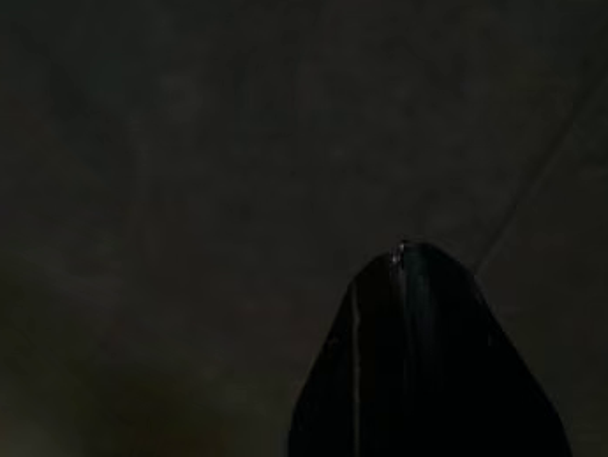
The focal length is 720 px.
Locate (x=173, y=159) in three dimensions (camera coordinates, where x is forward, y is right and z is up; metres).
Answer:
(0.295, -0.053, 0.029)

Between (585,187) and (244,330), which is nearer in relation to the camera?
(585,187)

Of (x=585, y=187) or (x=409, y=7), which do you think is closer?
(x=409, y=7)

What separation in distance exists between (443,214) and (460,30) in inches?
3.99

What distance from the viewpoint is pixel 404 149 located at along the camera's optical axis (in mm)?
279

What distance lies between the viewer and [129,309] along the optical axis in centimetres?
40.5

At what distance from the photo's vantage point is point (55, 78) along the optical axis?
264 mm

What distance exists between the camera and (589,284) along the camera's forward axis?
13.73 inches

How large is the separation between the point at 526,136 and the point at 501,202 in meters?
0.04

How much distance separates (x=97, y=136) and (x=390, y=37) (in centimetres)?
12.7

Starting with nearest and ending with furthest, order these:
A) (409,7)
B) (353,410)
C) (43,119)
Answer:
(353,410) < (409,7) < (43,119)

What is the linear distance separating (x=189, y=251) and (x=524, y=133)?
16.9 cm

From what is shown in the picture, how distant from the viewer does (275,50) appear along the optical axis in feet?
0.80

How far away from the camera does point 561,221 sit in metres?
0.31

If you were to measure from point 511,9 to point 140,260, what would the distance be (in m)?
0.22

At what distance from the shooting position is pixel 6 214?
339mm

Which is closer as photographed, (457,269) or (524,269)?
(457,269)

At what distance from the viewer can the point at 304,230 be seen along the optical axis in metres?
0.33

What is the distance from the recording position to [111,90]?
266 mm

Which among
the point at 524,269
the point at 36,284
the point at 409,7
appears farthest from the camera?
the point at 36,284

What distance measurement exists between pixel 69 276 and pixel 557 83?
262 mm

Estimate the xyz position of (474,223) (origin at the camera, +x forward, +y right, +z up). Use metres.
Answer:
(0.315, 0.077, 0.003)

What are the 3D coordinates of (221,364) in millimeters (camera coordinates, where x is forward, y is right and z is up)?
(455, -50, -83)
